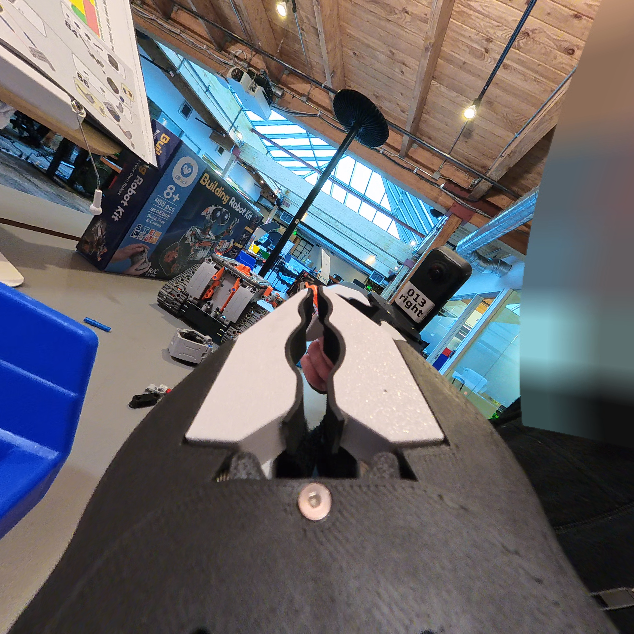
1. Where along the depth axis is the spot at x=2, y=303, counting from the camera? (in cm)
About 10 cm from the camera.
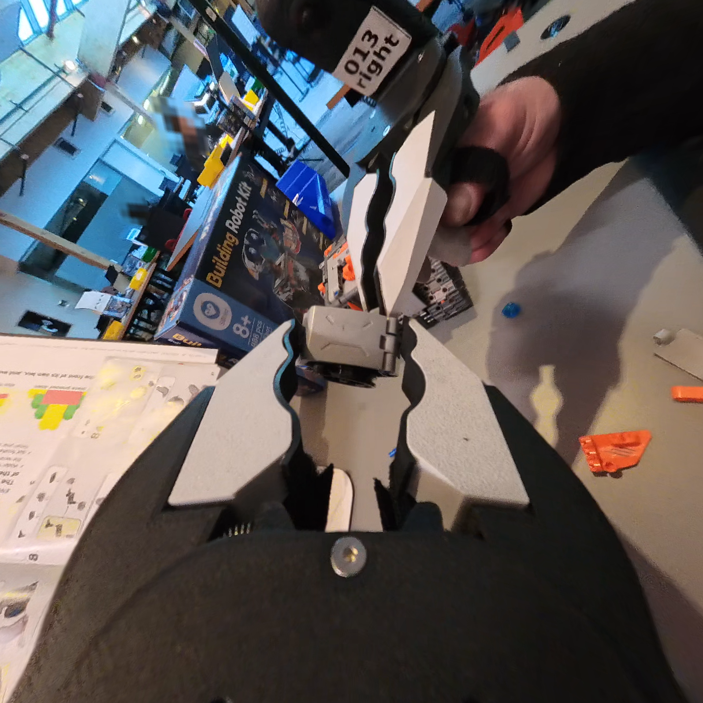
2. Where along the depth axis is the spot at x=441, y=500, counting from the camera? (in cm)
About 6 cm from the camera.
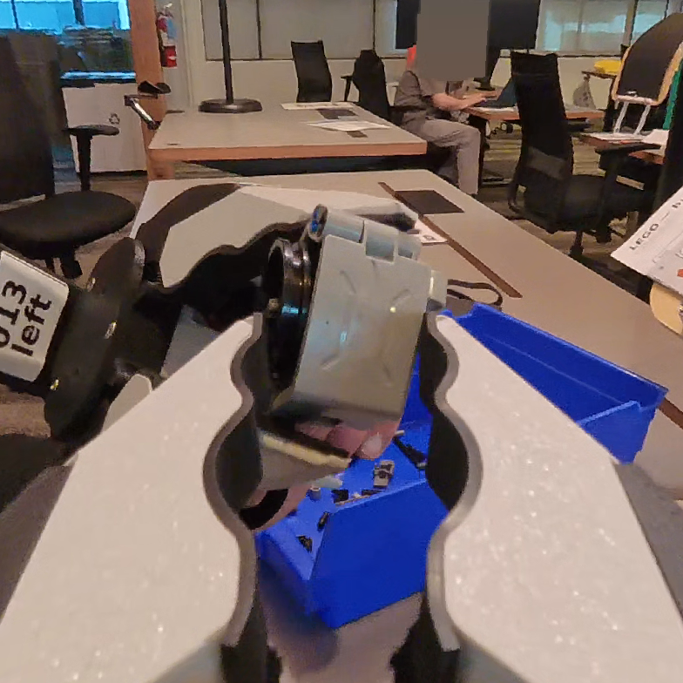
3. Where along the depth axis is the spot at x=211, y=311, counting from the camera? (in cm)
About 22 cm from the camera.
